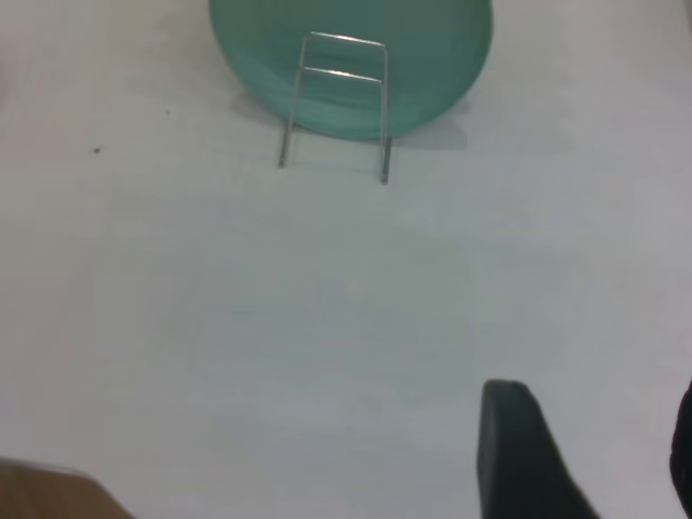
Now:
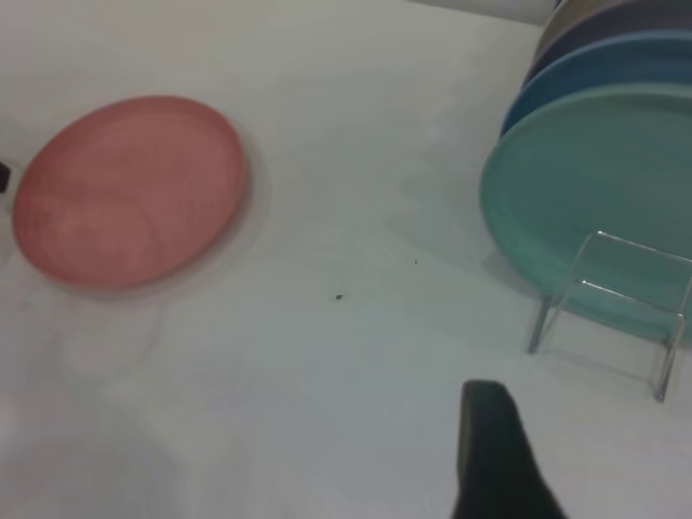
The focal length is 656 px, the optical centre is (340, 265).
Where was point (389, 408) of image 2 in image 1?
[165, 231]
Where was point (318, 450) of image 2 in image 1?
[102, 277]
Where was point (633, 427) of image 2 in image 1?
[367, 206]
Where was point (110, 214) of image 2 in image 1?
out of view
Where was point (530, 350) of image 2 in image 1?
[280, 165]
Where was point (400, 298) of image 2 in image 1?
[159, 143]
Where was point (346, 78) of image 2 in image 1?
out of view
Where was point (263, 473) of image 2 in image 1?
[49, 307]
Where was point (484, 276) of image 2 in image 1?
[232, 115]
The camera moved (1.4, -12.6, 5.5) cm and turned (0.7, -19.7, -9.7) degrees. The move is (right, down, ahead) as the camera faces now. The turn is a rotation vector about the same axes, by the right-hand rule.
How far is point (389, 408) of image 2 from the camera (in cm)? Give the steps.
In image 1: (165, 231)
Lens distortion: small
With the camera's turn undone = (165, 231) rotated by (-0.7, 19.7, 9.7) degrees = (401, 231)
Parallax in y = 231 − 408 = -177 px
Pixels from centre = 231 − 265 = -34 px
Depth = (focal length × move down − pixels from centre × move ahead) ÷ parallax = (656 × (-12.6) − (-34) × 5.5) ÷ (-177) = (-8265.6 − (-187)) ÷ (-177) = -8078.6 ÷ (-177) = 45.6 cm
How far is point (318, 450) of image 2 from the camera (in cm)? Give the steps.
In image 1: (102, 277)
Lens distortion: small
With the camera's turn undone = (102, 277) rotated by (-0.7, 19.7, 9.7) degrees = (337, 265)
Parallax in y = 265 − 450 = -185 px
Pixels from centre = 265 − 265 = 0 px
Depth = (focal length × move down − pixels from centre × move ahead) ÷ parallax = (656 × (-12.6) − 0 × 5.5) ÷ (-185) = (-8265.6 − 0) ÷ (-185) = -8265.6 ÷ (-185) = 44.7 cm
